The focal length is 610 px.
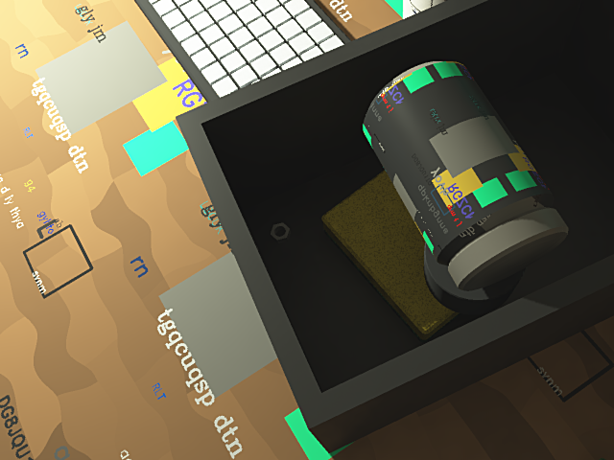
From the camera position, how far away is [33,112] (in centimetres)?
54.2

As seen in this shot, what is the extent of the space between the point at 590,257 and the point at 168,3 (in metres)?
0.41

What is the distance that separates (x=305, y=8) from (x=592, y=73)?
240 mm

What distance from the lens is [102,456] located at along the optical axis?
1.342 feet

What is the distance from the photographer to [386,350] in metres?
0.41

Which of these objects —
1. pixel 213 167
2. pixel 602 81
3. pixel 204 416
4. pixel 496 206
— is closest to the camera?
pixel 496 206

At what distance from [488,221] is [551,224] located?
0.03m

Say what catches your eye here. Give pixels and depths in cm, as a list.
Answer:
- nut (277,229): 45.9 cm
- jar (461,174): 30.8 cm

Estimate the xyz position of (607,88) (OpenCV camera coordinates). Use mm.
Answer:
(216, -101, 440)

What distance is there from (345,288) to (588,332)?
0.16m

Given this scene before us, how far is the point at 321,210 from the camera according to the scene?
1.526 feet

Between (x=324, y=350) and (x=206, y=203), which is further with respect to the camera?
(x=206, y=203)

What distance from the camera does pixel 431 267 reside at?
14.36 inches

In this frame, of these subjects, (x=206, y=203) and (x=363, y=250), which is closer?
(x=363, y=250)

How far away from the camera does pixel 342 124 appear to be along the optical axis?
43.1 centimetres

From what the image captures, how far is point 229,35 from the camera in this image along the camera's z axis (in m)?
0.53

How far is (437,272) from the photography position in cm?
36.3

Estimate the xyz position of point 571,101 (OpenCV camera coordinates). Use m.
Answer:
(0.207, -0.101, 0.481)
